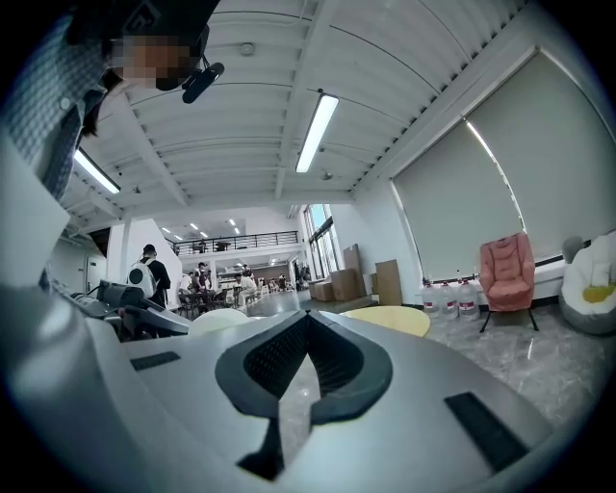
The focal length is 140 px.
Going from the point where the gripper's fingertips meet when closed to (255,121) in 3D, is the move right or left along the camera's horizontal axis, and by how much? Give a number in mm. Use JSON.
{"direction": "left", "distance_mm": 617}

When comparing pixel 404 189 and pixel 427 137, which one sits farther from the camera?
pixel 404 189

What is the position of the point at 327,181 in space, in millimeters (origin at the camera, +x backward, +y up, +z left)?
(-2854, 1247, -364)

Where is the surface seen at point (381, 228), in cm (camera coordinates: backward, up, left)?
(-272.3, 26.9, -142.3)

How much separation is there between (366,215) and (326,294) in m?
2.052

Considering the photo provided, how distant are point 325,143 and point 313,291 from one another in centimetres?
348.9

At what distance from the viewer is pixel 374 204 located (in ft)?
9.231

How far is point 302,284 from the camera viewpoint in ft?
17.477

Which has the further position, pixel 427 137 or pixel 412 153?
pixel 412 153

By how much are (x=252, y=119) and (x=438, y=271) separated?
322.9 cm

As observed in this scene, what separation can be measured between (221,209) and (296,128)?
198.2cm

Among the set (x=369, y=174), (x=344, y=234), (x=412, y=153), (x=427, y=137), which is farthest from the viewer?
(x=344, y=234)

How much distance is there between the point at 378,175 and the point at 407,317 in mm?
2703

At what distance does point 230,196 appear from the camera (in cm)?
254.3

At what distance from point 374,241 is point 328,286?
1508 millimetres

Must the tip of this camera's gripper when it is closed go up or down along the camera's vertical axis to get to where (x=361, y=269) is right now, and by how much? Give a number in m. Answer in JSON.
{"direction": "down", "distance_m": 0.560}

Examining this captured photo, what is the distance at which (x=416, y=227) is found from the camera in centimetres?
214.1

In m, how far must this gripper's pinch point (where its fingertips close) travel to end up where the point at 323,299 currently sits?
3.570

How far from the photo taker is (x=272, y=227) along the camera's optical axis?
17.126 feet

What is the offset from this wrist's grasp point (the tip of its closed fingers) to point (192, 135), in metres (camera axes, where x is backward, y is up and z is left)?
(-1.095, 1.316, 1.385)

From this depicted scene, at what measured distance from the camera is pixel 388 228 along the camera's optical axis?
2.566 m

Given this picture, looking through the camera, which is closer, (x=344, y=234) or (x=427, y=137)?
(x=427, y=137)

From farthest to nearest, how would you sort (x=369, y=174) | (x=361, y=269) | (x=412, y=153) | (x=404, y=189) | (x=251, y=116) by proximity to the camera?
(x=361, y=269)
(x=369, y=174)
(x=404, y=189)
(x=412, y=153)
(x=251, y=116)

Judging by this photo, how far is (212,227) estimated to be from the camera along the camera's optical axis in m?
4.865

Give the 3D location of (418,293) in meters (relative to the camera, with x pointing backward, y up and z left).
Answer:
(-2.005, -0.839, -1.777)

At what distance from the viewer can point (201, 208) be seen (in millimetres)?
2351

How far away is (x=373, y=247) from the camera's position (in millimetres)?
2963
